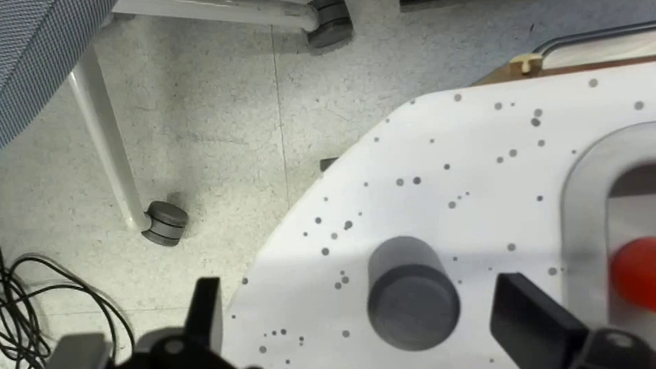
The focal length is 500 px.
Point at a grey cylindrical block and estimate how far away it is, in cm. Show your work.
Position in the image: (413, 293)
Edge pixels: (369, 293), (457, 293)
Apparent size = 457 − 369 = 88 px
Physical size ≈ 2.3 cm
Depth = focal length × physical size ÷ apparent size = 500 × 2.3 ÷ 88 = 13.1 cm
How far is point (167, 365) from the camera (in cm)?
10.6
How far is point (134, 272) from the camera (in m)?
0.849
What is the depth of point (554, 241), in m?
0.183
